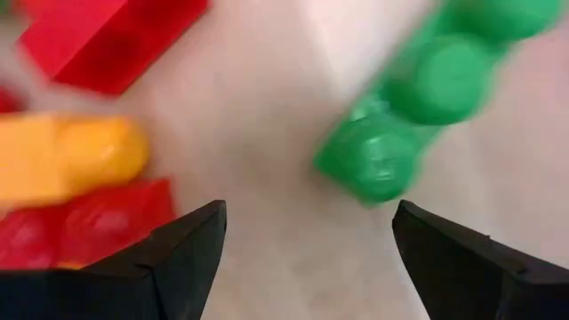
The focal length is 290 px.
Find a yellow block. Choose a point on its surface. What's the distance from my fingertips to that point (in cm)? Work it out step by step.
Where the fingertips would meet: at (313, 210), depth ≈ 10.9 cm
Yellow block: at (69, 155), depth ≈ 10.7 cm
Forward = object depth - fingertip depth = 10.7 - 10.9 = -0.2 cm
Right of the fingertips ≈ -9.2 cm
Down from the fingertips ≈ -2.1 cm
Total distance = √(forward² + right² + down²) = √((-0.2)² + (-9.2)² + (-2.1)²) = 9.4 cm
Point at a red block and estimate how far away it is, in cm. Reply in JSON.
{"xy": [93, 43], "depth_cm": 9.7}
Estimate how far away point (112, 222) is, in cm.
10.5
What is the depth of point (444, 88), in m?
0.09
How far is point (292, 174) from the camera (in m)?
0.13
